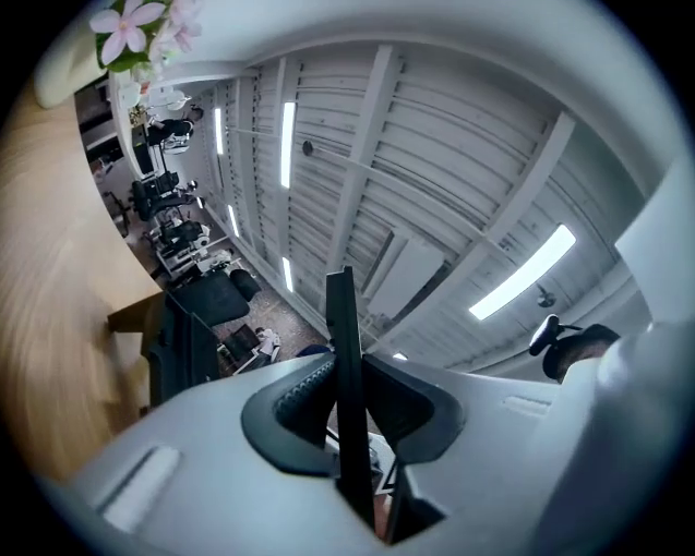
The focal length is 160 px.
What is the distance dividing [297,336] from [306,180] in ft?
12.51

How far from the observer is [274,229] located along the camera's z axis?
4.30 m

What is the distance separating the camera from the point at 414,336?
303.3 centimetres

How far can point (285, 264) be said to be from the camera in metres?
3.67

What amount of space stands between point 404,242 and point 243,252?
5.35 metres

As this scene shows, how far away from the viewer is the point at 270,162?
9.894 feet

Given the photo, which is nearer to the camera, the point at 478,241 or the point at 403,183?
the point at 478,241

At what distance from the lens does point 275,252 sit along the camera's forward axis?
4.66 m

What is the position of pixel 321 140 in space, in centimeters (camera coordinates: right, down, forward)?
(-40.1, -214.1, 207.7)

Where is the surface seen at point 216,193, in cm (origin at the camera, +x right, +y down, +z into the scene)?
(-476.1, -307.9, 461.9)

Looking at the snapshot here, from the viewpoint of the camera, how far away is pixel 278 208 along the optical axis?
3250 millimetres

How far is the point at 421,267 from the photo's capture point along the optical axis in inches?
76.85

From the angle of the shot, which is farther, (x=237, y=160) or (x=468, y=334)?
(x=237, y=160)

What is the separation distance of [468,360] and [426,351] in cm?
85.0

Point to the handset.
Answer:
(342,326)

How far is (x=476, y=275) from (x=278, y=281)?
195.58 inches

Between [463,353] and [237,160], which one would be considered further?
[237,160]

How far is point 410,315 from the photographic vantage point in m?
2.47
